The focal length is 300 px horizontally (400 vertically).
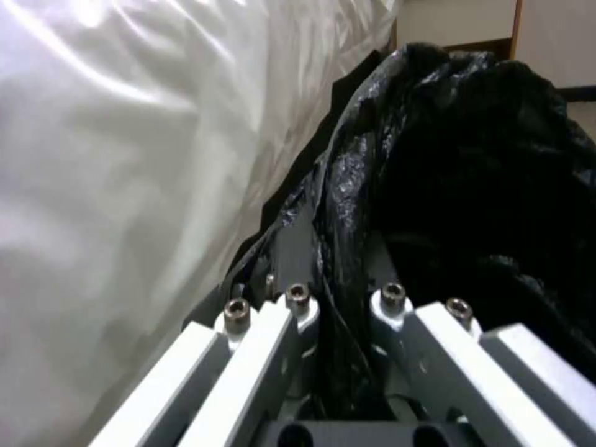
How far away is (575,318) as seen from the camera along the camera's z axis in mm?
175

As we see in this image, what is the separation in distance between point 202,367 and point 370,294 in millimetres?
56

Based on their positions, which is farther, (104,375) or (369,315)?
(104,375)

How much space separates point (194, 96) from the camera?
251mm

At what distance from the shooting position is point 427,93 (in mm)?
148

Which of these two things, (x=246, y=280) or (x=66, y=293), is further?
(x=66, y=293)

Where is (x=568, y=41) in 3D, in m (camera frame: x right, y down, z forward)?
(1.070, -0.540, 1.189)

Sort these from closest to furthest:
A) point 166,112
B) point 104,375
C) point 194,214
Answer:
1. point 104,375
2. point 166,112
3. point 194,214

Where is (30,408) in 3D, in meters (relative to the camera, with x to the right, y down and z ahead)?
(-0.140, 0.073, 0.157)

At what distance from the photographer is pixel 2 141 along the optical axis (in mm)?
141

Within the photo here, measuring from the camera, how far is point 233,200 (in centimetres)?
30.4

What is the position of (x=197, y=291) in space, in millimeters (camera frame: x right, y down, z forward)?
(-98, 50, 296)

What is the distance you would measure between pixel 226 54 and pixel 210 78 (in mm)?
27

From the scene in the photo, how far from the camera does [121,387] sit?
0.226m

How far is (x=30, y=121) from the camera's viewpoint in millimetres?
152

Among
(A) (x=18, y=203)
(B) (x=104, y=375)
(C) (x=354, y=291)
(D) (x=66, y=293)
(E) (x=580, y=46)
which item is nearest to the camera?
(C) (x=354, y=291)

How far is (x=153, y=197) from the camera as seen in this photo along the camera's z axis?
0.227 meters

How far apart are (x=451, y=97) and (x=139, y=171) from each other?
7.87 inches

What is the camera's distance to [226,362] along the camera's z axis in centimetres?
8.9

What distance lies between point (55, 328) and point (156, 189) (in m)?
0.092

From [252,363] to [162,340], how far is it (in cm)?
22.3

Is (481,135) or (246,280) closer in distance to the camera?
(246,280)

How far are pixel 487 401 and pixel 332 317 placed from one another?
47mm
